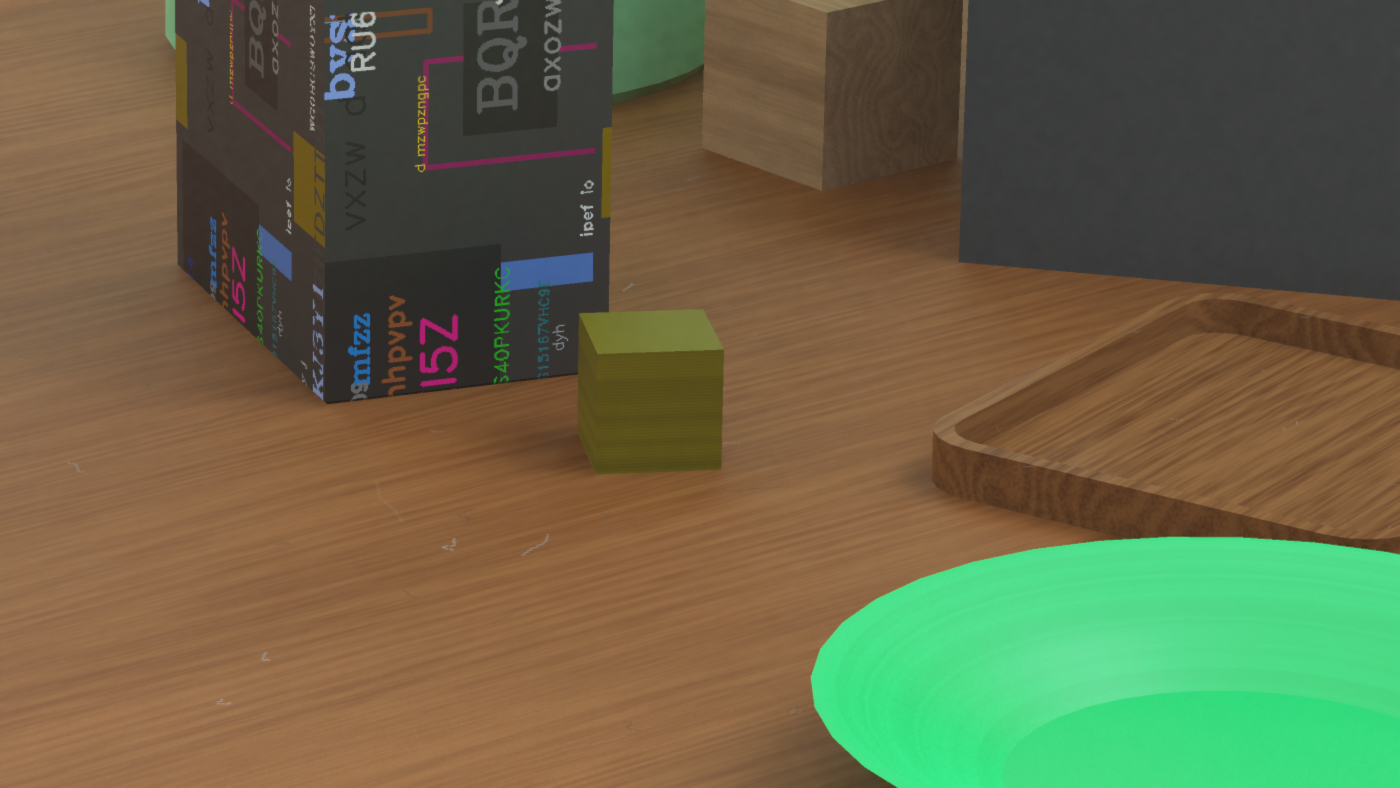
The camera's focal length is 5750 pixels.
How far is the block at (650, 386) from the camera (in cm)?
122.2
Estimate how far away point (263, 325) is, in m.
1.24
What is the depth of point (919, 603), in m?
1.05
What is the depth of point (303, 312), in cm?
121.1
